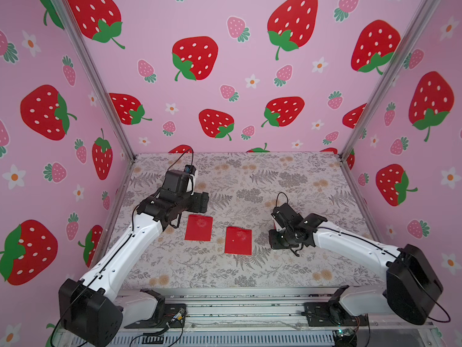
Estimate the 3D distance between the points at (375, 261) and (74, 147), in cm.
97.7
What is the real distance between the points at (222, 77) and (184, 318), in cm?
92.2
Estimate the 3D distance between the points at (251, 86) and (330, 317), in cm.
92.0
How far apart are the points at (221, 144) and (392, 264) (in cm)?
92.2
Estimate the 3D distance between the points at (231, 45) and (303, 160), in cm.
68.9
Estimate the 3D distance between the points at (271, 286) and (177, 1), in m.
1.047
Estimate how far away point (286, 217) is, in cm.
67.7
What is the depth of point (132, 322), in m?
0.554
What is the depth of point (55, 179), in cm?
72.2
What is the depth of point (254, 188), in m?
1.102
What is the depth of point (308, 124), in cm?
113.2
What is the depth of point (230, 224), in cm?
97.8
